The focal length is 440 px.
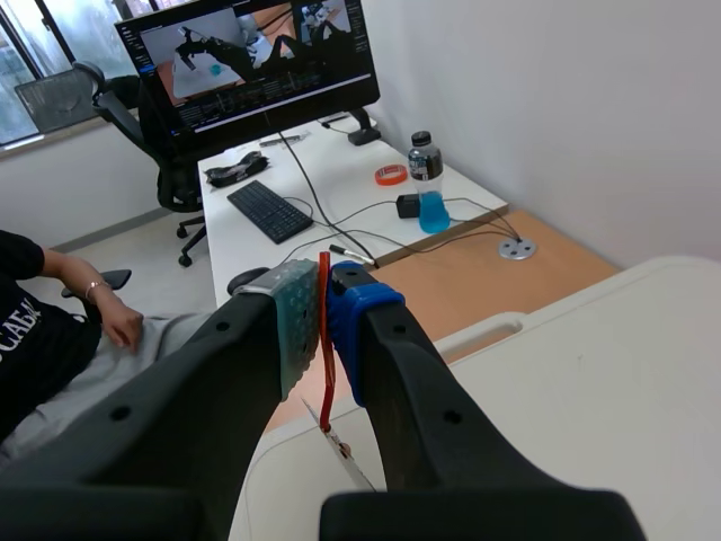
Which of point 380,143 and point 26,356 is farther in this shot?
point 380,143

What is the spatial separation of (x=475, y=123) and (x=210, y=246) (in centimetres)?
75.9

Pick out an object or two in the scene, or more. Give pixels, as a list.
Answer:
- orange handle (328, 395)

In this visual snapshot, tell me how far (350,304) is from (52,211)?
12.198 ft

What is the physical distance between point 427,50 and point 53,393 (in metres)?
1.250

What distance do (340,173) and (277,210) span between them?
26.0cm

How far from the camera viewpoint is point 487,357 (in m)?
0.431

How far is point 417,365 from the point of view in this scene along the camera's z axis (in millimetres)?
77

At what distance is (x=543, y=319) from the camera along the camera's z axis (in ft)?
1.489

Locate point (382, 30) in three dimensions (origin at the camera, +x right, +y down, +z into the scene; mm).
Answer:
(48, -712, 1313)

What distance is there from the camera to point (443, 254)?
0.952 meters

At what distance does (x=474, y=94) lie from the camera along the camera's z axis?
1.004 meters

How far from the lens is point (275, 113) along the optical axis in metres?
1.271

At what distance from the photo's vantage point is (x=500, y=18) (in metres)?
0.814

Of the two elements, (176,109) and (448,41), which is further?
(176,109)

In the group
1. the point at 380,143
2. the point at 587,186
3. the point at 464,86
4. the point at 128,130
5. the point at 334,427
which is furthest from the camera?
the point at 128,130

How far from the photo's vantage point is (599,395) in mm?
375

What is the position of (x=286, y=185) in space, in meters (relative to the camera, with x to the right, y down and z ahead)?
(-0.254, -0.263, 1.405)
